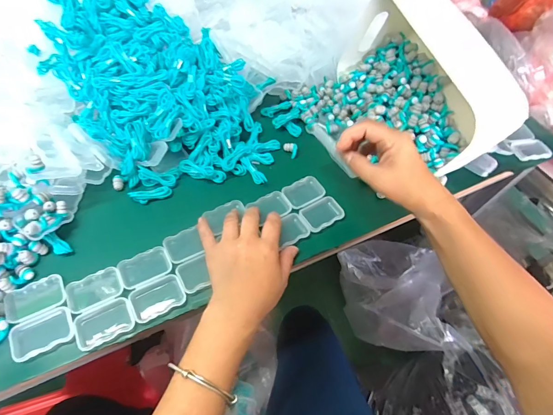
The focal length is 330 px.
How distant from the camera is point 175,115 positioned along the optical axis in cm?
43.0

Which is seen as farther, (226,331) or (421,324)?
(421,324)

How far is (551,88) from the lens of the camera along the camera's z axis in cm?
62.4

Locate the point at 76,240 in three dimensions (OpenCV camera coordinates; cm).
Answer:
(-24.5, 4.1, 38.7)

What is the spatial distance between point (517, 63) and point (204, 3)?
0.58 metres

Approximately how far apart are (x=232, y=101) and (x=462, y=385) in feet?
2.61

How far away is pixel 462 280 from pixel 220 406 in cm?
27.0

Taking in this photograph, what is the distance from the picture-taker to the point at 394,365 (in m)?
1.02

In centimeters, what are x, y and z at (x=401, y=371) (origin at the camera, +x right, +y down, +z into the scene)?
(35.5, 46.8, 97.8)

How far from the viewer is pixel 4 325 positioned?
0.31 metres

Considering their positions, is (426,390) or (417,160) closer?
(417,160)

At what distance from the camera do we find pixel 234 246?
0.35m

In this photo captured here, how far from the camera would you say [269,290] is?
336 millimetres

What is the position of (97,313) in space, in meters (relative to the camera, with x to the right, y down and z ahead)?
(-0.188, 0.111, 0.334)

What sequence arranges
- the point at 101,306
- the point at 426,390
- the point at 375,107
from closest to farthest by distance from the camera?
the point at 101,306, the point at 375,107, the point at 426,390

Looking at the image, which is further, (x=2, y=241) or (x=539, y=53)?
(x=539, y=53)

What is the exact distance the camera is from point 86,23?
432 millimetres

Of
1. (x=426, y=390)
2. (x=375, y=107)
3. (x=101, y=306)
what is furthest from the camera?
(x=426, y=390)

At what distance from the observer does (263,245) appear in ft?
1.16

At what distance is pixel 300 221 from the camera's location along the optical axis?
16.89 inches

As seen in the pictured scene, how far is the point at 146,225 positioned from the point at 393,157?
0.32m

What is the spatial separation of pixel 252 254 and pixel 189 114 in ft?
0.75

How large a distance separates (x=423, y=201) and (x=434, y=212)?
16 mm
